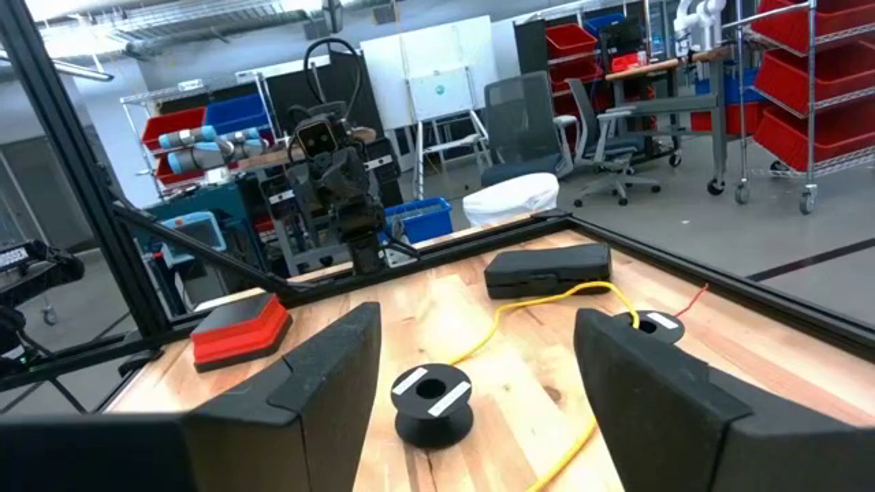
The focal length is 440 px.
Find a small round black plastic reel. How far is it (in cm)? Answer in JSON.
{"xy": [432, 387], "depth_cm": 37.9}
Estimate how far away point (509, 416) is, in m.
0.372
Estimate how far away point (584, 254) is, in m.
0.564
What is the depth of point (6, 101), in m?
4.353
